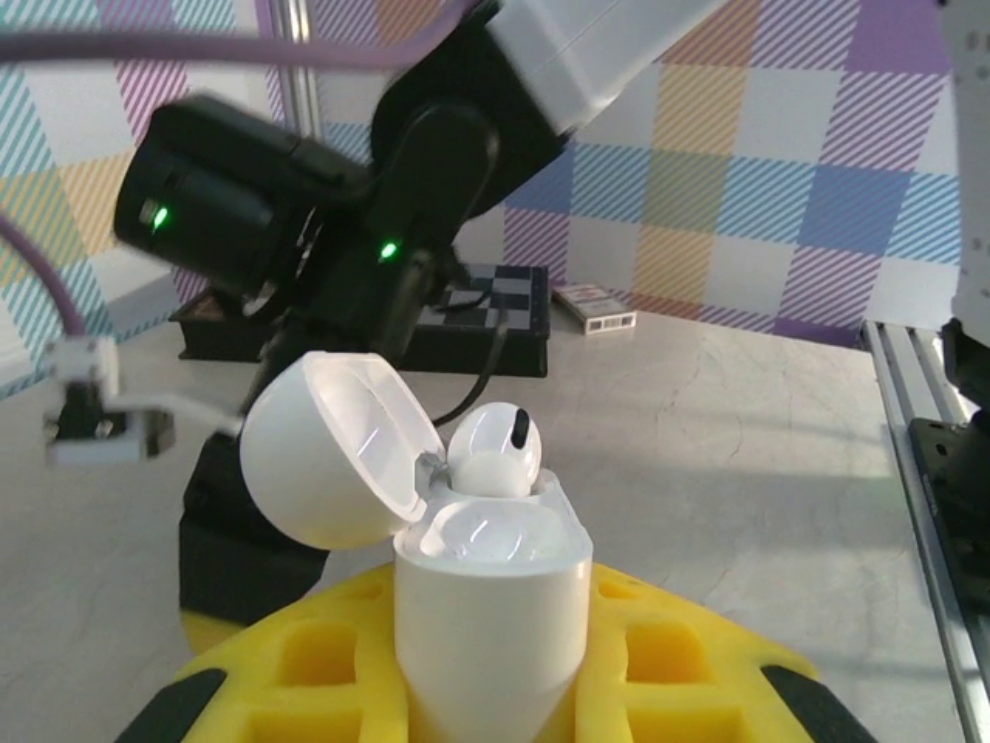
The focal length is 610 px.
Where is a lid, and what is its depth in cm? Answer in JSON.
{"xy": [334, 437], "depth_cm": 5.4}
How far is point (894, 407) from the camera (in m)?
0.527
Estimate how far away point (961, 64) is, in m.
0.278
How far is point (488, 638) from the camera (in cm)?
5.4
